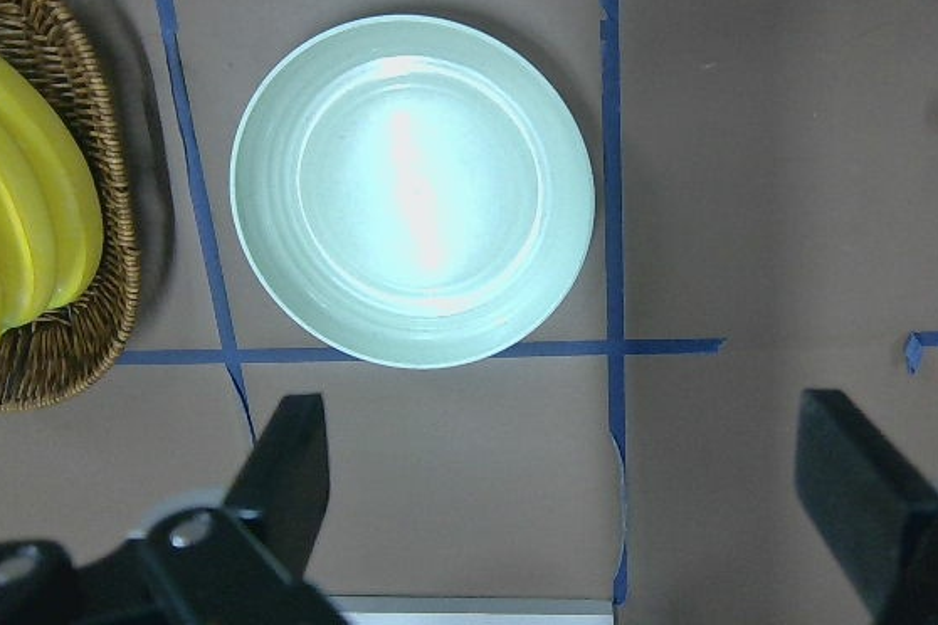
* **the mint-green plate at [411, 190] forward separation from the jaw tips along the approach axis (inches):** 11.1
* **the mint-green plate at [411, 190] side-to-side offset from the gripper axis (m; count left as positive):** 0.070
